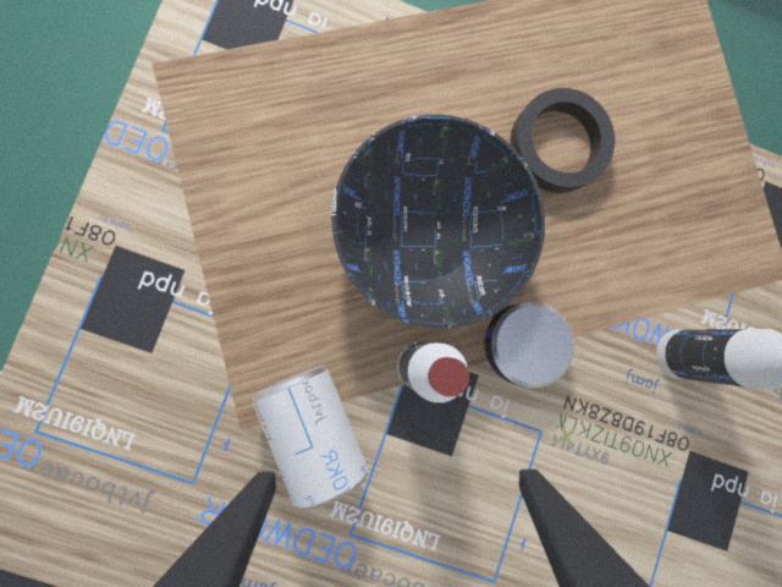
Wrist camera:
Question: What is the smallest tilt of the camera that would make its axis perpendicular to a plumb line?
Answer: 83°

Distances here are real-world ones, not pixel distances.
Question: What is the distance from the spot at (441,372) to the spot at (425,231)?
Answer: 19.3 cm

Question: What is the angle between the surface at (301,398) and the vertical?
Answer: 77°

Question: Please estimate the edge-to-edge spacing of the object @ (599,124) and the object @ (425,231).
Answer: 3.5 cm

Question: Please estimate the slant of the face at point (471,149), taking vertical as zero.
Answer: 30°

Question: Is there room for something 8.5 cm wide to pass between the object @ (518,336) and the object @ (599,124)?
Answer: yes

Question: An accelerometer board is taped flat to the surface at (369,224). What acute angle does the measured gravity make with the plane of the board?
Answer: 54°

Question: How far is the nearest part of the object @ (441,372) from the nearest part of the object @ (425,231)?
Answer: 1.3 cm

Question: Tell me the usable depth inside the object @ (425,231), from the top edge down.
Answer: 6.9 cm

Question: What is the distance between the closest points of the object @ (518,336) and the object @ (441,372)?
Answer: 4.3 cm

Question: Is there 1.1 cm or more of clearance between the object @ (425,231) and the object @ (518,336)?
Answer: yes

